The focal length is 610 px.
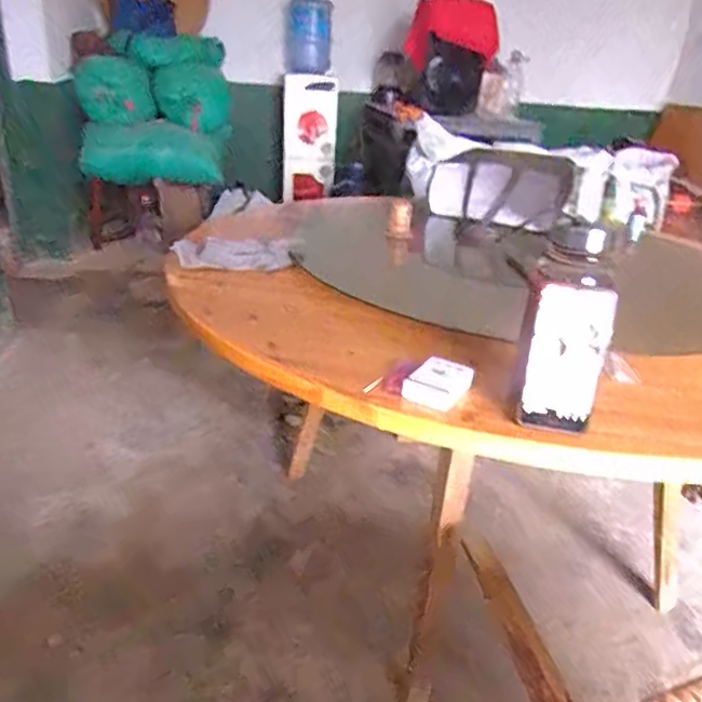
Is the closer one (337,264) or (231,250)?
(231,250)

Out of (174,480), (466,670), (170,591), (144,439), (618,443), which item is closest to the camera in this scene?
(618,443)

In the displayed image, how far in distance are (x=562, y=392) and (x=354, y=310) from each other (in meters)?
0.405

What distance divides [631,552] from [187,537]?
114.2cm

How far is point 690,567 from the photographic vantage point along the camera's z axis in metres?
1.494

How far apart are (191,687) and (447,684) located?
473mm

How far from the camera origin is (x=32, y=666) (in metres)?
1.158

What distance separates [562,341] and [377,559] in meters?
0.905

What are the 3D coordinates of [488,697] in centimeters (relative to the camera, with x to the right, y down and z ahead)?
(23.4, 58.7, 103.5)

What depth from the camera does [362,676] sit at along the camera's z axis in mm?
1139

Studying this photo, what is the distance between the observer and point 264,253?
1148 mm

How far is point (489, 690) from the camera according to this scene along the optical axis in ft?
3.411

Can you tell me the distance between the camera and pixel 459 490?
100.5 centimetres

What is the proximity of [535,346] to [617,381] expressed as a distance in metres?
0.220

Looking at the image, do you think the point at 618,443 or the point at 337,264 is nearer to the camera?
the point at 618,443

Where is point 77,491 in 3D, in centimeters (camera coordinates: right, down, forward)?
(-72.8, 37.5, 162.3)

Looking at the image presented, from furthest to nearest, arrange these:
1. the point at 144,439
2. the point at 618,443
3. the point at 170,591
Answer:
the point at 144,439
the point at 170,591
the point at 618,443

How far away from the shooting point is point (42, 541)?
1.435 metres

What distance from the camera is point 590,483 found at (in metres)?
1.672

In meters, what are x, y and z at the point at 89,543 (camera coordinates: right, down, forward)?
(-0.601, 0.442, 1.400)

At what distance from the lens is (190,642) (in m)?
1.211

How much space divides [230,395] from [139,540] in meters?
0.684

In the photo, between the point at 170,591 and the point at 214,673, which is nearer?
the point at 214,673
